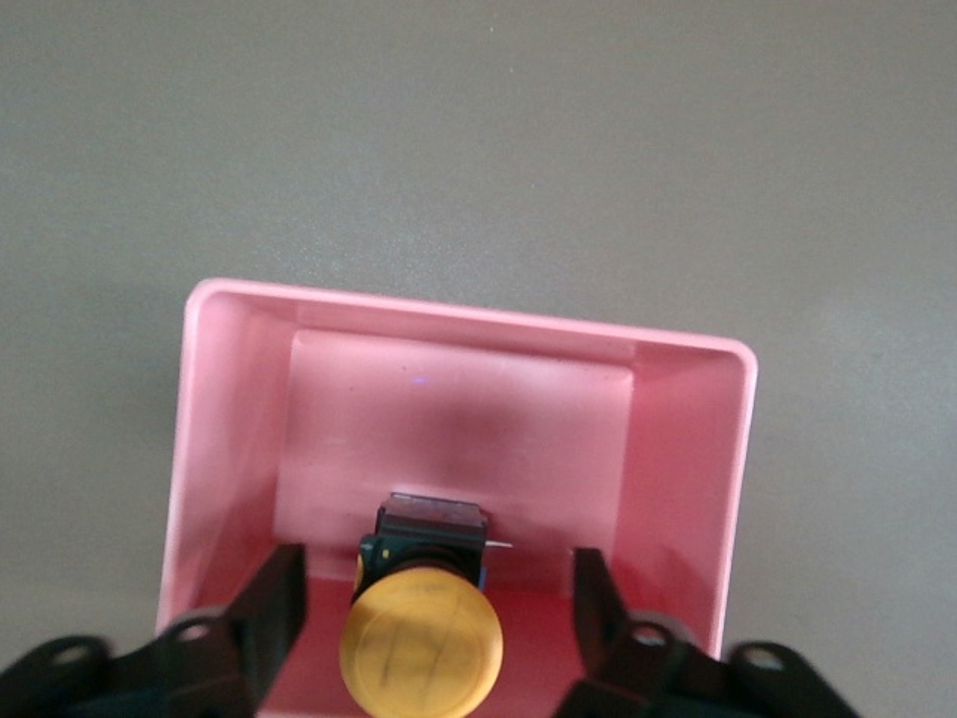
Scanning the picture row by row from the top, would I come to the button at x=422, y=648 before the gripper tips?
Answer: No.
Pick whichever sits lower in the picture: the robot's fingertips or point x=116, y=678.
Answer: Point x=116, y=678.
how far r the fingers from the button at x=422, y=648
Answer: 3 cm.
